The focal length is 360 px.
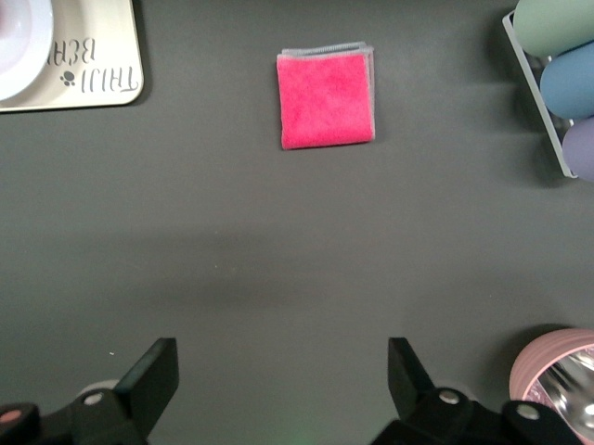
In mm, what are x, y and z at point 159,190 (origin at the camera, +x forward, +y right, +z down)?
(511, -201, -47)

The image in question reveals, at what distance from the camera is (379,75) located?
1.498 ft

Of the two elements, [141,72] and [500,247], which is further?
[500,247]

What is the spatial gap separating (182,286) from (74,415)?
460 mm

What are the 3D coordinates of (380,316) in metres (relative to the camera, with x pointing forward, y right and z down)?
(0.537, 0.120, 0.139)

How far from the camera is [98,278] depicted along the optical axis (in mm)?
549

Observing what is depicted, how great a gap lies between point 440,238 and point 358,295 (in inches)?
5.59

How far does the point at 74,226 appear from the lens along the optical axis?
1.742 ft

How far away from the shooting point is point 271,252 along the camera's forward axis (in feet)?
1.716

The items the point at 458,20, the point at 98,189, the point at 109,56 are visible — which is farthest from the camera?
the point at 98,189

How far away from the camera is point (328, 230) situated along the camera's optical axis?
0.510 metres

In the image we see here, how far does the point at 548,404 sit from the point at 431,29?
54.8 centimetres

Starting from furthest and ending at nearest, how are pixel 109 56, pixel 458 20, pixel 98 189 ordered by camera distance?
pixel 98 189, pixel 109 56, pixel 458 20

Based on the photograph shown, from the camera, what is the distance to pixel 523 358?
49.0cm

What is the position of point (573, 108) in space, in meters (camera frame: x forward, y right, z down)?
(0.392, 0.301, -0.128)

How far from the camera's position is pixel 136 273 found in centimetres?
54.4

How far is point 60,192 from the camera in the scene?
0.520 metres

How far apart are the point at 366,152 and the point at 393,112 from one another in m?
0.062

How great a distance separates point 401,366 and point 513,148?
0.446 m

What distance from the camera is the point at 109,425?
95 mm

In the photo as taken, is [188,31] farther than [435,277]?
No

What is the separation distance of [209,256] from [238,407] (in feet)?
0.872

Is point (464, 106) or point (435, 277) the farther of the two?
point (435, 277)
